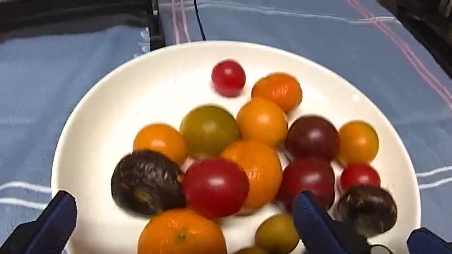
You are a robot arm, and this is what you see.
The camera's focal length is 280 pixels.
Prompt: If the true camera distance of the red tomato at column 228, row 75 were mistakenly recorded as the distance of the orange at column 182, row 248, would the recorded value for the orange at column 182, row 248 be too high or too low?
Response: Too high

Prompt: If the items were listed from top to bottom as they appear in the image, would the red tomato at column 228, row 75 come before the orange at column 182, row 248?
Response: Yes

